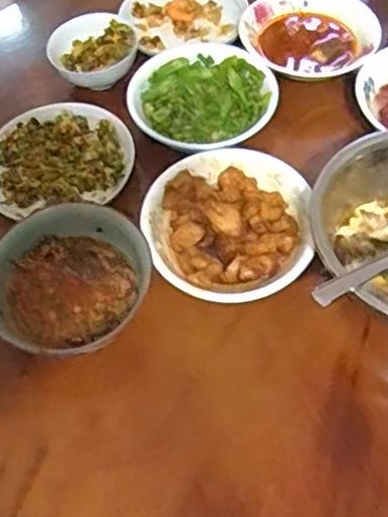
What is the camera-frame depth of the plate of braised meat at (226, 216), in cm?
64.6
